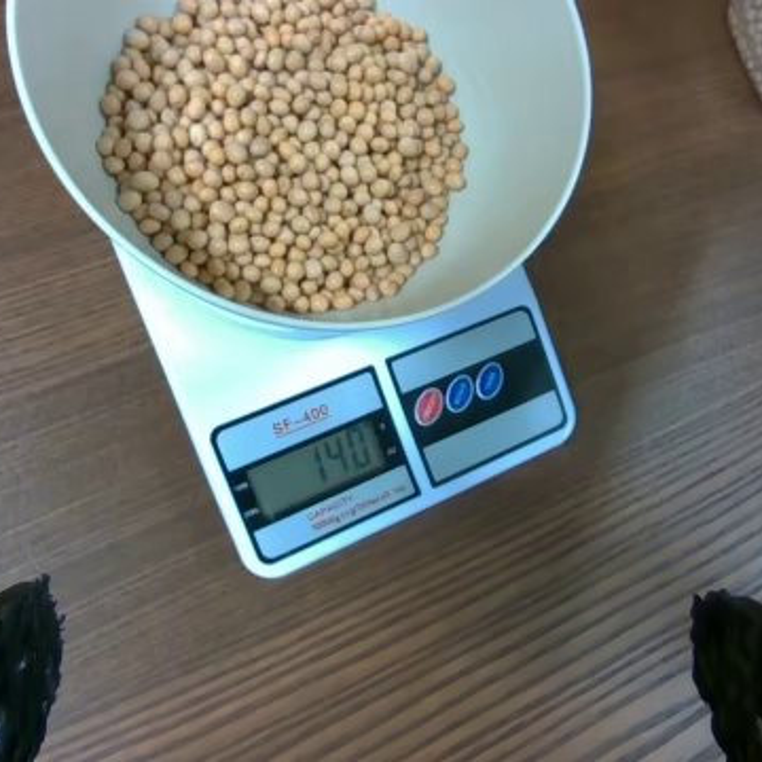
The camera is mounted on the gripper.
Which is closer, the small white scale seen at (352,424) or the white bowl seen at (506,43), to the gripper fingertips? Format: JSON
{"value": "small white scale"}

